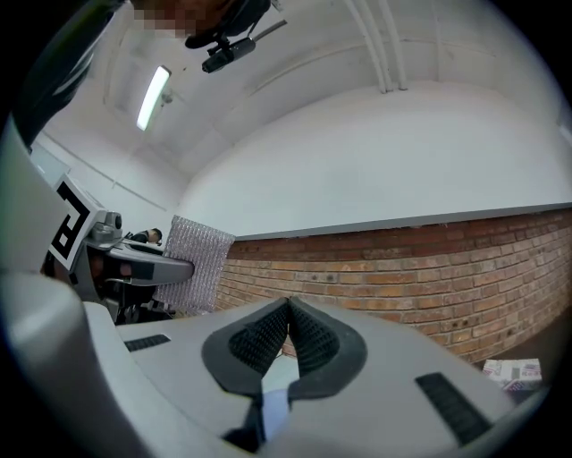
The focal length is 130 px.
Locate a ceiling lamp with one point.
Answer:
[154,97]

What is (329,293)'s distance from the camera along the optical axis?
2.023ft

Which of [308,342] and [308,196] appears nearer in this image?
[308,342]

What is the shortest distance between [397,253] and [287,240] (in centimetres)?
62.8

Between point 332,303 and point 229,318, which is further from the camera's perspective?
point 332,303

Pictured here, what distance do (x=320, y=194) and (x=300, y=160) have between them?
0.383 m

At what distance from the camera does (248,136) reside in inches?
70.72

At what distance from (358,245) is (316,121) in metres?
1.189

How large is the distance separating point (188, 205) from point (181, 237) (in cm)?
244.8

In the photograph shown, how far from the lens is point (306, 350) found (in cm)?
7.4

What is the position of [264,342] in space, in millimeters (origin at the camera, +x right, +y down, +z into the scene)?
(-15, 71, 70)

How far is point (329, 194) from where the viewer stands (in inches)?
26.90

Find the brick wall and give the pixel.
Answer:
[429,269]

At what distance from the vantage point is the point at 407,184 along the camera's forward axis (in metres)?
0.489

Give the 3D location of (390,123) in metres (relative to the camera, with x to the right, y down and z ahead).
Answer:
(0.704, -0.726, 0.654)

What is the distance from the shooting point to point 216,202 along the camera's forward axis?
1345mm

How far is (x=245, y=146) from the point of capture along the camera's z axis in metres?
1.659

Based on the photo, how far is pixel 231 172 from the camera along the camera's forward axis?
1477 millimetres

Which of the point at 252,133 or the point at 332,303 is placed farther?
the point at 252,133
